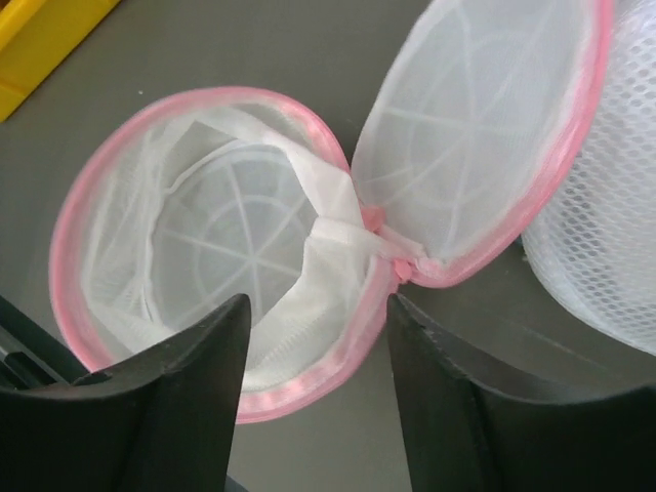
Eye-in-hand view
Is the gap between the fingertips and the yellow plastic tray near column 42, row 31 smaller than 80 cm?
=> Yes.
